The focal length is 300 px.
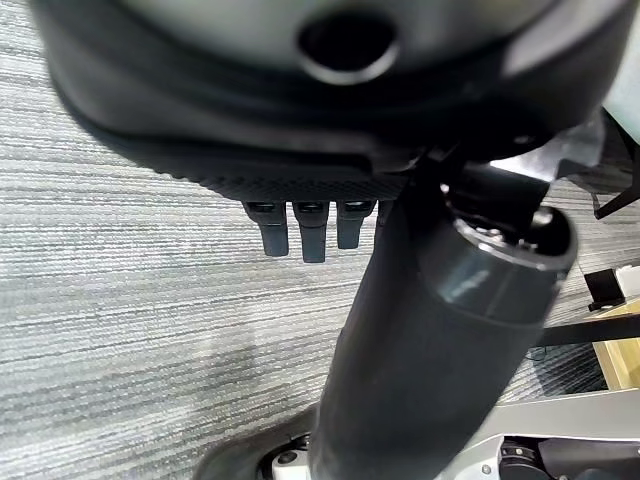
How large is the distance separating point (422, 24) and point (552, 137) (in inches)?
1.30

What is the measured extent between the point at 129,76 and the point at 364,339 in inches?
2.50

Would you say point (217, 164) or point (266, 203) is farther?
point (266, 203)

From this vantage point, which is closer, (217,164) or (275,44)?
(275,44)

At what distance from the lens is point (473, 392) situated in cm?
6.2

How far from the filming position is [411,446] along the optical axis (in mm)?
72

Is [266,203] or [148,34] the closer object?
[148,34]

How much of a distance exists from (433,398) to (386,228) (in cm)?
3.7

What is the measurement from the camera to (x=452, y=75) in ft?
0.151

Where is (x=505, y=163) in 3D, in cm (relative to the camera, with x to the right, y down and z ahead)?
(3.2, -1.7, 5.6)

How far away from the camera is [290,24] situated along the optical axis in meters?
0.039

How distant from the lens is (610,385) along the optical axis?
15.03 inches

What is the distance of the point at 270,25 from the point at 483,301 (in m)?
0.052

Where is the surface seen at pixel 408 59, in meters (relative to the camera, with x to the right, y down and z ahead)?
(0.011, -0.028, 0.044)

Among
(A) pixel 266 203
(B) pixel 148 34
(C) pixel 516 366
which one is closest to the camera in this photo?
(B) pixel 148 34

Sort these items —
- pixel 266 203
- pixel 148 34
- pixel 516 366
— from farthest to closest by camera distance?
pixel 266 203 → pixel 516 366 → pixel 148 34

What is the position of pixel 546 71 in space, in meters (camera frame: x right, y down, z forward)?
(0.032, -0.028, 0.046)

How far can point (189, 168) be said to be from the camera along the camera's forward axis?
0.214ft

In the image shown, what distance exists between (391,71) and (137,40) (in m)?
0.035

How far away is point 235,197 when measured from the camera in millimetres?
94

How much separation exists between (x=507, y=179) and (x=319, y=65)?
3.9cm

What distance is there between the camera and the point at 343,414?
0.257 ft

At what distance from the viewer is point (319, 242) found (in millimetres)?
185
